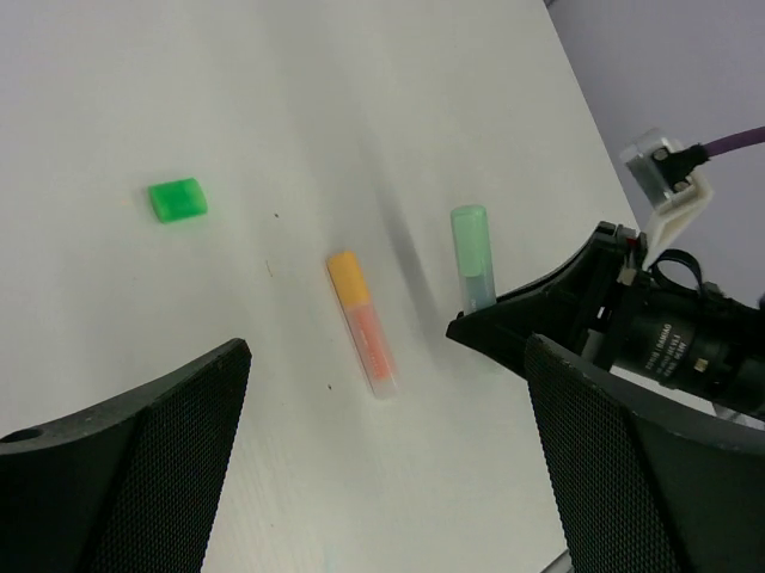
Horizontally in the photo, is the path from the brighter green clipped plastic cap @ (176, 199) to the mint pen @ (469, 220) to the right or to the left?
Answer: Right.
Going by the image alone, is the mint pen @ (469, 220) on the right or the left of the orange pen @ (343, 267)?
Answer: Right.
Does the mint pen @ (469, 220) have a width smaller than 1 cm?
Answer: Nope.
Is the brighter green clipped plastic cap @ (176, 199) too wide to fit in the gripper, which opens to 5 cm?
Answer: Nope.
